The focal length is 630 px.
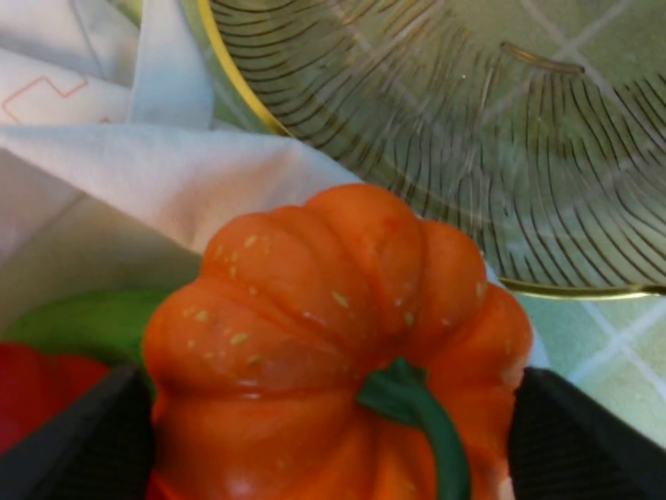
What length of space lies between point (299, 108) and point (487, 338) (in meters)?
0.111

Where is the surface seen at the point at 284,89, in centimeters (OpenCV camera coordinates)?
(-1.6, -5.2, 20.3)

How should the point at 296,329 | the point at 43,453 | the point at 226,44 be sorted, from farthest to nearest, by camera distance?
1. the point at 226,44
2. the point at 296,329
3. the point at 43,453

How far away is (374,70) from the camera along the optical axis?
21.1 cm

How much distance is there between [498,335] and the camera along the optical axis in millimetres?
121

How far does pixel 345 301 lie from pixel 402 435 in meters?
0.026

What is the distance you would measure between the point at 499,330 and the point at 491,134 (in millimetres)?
104

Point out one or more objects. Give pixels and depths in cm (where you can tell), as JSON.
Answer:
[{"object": "pumpkin", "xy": [331, 299], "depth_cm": 10.5}, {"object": "green cucumber", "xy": [82, 326]}]

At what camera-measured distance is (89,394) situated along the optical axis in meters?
0.100

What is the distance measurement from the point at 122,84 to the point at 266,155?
67mm

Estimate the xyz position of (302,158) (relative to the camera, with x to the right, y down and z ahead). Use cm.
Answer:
(-0.8, -2.5, 16.9)

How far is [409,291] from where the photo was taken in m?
0.113

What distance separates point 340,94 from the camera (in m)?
0.210

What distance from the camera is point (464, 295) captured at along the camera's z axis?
12.0 centimetres

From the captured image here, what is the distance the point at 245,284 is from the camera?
0.353 feet

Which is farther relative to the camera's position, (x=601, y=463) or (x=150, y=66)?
(x=150, y=66)

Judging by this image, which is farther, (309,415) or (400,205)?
(400,205)

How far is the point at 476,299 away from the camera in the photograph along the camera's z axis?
122 millimetres
